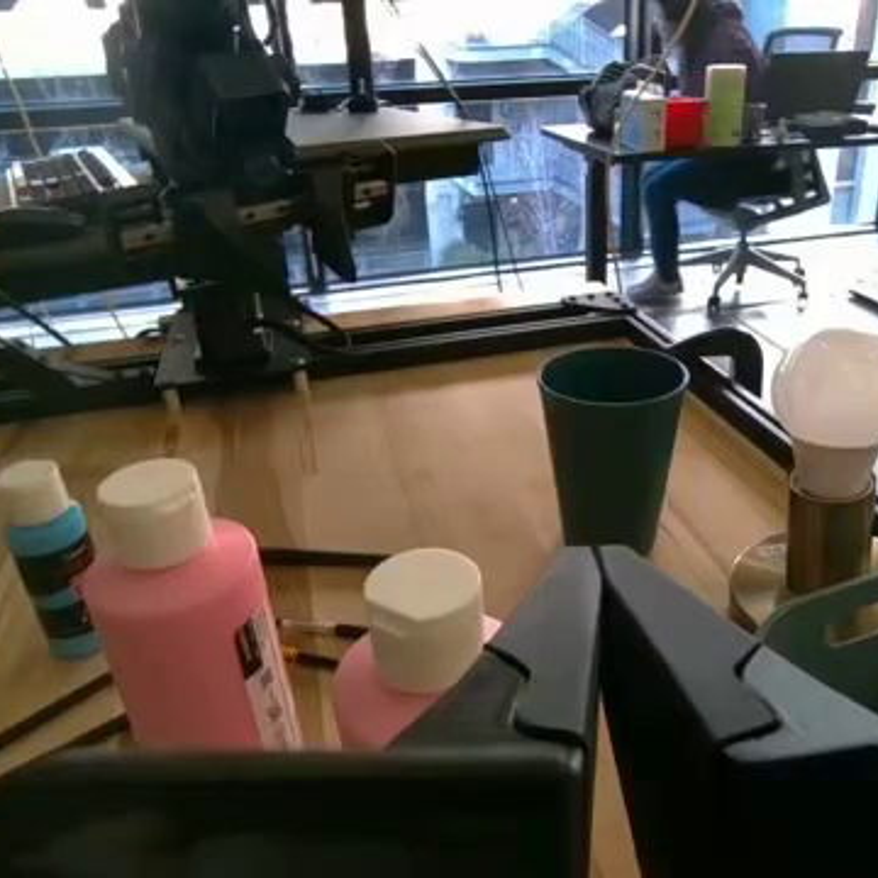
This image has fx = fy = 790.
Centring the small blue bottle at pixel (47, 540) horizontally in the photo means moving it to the right.
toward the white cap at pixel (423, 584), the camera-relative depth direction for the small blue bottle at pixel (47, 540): closer
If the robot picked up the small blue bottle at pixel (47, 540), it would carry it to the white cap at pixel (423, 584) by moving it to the right in the frame.
